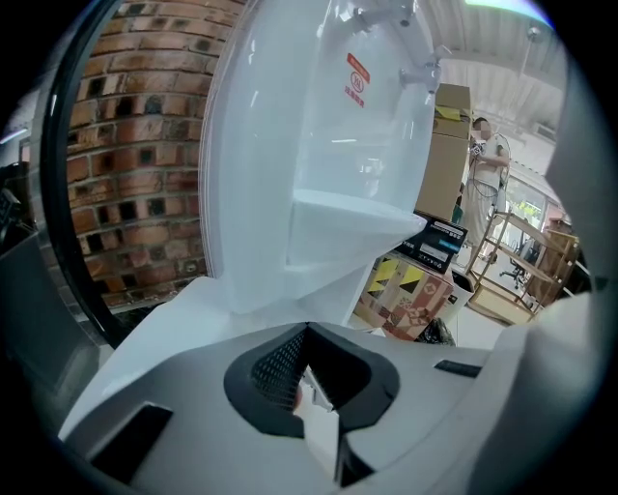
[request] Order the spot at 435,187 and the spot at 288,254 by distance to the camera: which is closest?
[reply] The spot at 288,254.
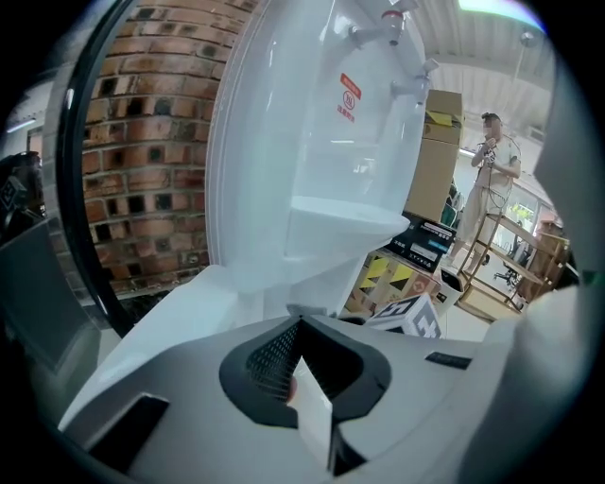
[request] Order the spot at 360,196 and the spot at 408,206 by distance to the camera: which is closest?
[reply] The spot at 360,196.
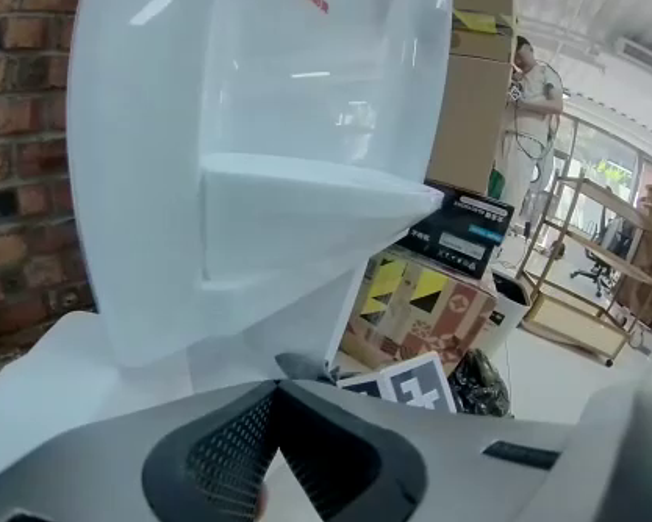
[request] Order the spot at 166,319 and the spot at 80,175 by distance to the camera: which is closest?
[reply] The spot at 80,175.
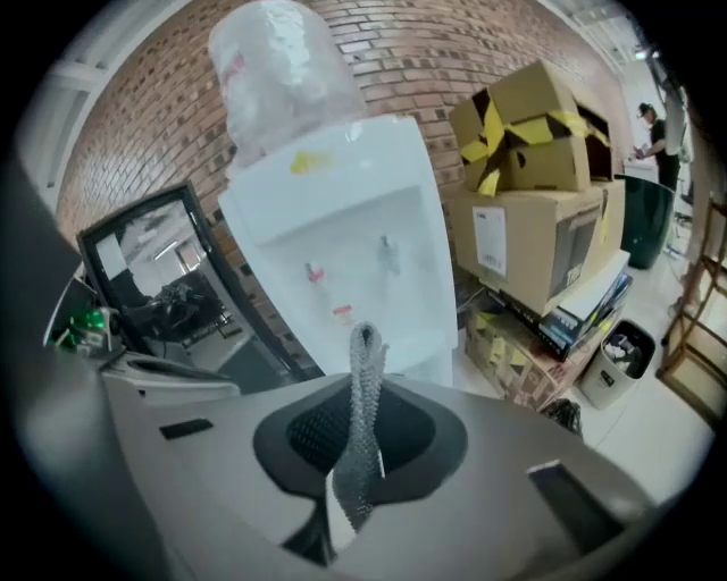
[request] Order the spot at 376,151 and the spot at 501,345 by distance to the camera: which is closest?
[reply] The spot at 376,151.
